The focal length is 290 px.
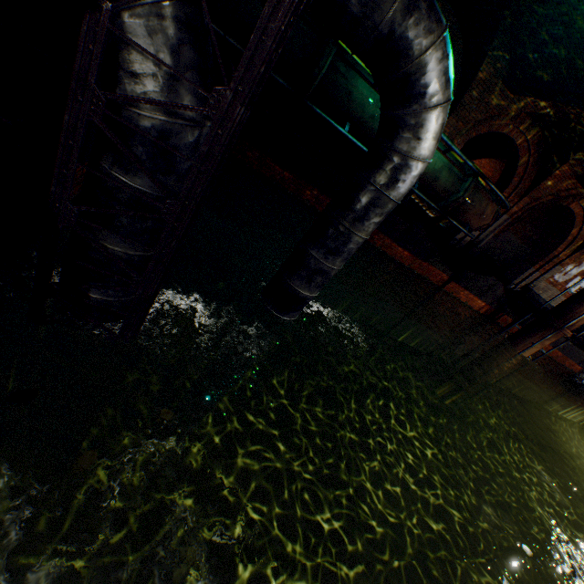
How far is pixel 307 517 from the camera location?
21.3 feet

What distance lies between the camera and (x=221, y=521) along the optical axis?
548cm

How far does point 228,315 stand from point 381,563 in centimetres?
717

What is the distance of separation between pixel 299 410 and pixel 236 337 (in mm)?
5134

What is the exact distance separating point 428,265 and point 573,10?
23.0 ft

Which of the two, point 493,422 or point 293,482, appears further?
point 493,422

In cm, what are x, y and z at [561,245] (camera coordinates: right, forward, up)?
(1267, 1372, 221)

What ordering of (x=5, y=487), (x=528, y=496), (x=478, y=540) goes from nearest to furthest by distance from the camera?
(x=5, y=487) < (x=478, y=540) < (x=528, y=496)

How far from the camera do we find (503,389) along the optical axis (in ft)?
56.7

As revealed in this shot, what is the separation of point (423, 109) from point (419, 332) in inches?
478

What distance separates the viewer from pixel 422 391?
13.1 meters

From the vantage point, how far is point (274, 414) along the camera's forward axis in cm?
799

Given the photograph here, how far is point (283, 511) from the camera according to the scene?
6309 mm

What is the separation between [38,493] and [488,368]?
14.4m

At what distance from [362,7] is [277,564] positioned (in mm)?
7829

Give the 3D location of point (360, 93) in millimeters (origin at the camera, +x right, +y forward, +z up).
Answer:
(1287, 5453, 3706)

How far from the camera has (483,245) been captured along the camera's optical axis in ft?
43.0

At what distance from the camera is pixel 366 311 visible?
1201 cm

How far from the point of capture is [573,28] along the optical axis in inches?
219

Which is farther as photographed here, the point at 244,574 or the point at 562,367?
the point at 562,367

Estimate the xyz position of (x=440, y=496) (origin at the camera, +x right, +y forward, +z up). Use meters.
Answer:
(4.80, 9.45, -6.63)

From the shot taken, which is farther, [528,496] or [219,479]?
[528,496]

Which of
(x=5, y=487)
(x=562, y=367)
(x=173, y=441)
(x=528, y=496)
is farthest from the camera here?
(x=562, y=367)
